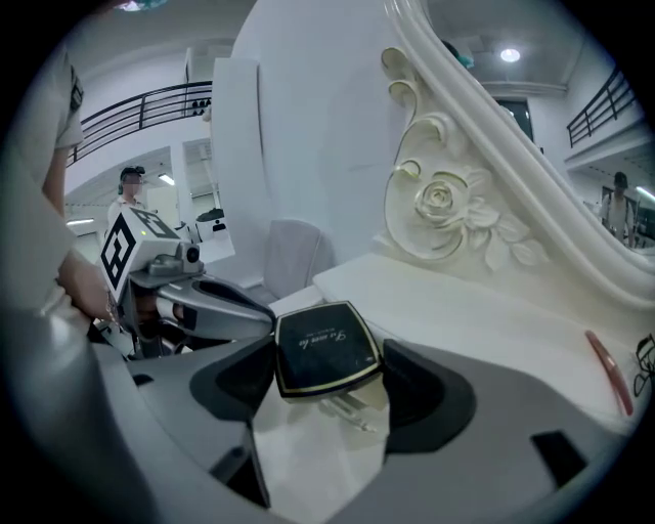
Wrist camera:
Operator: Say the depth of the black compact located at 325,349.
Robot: 9.9 centimeters
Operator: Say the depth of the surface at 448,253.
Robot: 16.4 centimeters
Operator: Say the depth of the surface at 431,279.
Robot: 17.8 centimeters
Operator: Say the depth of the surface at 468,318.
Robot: 11.1 centimeters
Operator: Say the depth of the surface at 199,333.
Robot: 9.9 centimeters
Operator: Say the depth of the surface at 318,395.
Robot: 7.8 centimeters
